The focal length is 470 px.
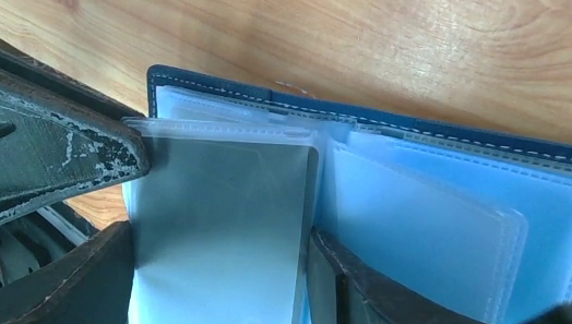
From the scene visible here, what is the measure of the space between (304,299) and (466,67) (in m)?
0.08

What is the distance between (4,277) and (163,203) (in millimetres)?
252

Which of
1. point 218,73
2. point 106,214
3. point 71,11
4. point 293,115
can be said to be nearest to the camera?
point 293,115

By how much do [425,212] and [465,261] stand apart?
16mm

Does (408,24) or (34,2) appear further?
(34,2)

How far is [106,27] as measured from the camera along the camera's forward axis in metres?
0.21

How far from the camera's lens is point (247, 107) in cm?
15.1

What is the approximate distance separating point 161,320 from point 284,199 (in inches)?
2.27

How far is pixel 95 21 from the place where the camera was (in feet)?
0.70

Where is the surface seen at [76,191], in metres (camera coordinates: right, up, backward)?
(-0.058, -0.008, -0.124)

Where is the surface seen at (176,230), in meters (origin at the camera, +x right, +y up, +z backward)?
(-0.033, -0.020, -0.136)

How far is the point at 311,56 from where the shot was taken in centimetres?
15.8

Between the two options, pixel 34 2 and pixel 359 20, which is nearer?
pixel 359 20

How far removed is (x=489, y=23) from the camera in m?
0.13

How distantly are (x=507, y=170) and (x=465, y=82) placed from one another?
29 millimetres

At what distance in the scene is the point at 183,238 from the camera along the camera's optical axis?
13.7 centimetres

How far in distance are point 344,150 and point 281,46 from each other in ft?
0.16

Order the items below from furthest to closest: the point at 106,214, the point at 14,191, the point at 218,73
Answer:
the point at 106,214 → the point at 218,73 → the point at 14,191

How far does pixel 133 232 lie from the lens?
0.446 ft

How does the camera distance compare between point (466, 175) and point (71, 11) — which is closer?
point (466, 175)

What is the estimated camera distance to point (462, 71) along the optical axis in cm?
13.5

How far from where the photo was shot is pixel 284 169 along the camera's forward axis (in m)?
0.13

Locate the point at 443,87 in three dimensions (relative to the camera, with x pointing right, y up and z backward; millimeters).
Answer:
(44, 21, -139)
